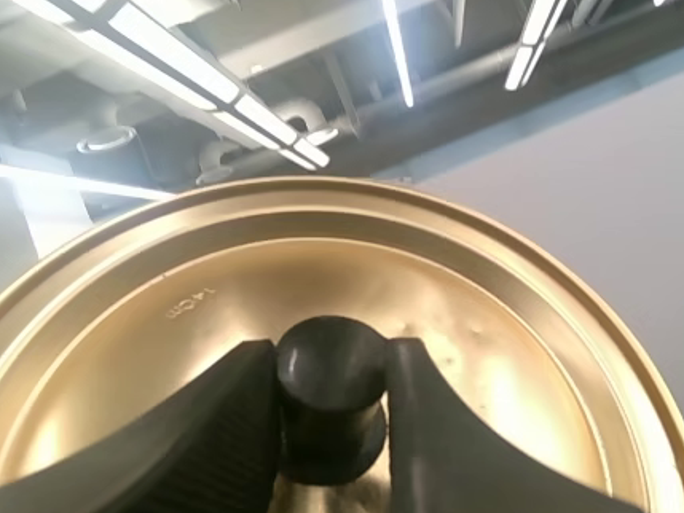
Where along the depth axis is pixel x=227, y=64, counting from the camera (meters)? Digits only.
3.159

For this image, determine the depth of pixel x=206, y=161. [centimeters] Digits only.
384.8

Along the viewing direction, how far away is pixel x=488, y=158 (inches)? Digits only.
18.5

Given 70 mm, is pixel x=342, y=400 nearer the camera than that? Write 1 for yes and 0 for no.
0

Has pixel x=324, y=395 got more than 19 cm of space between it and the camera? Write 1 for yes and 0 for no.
0

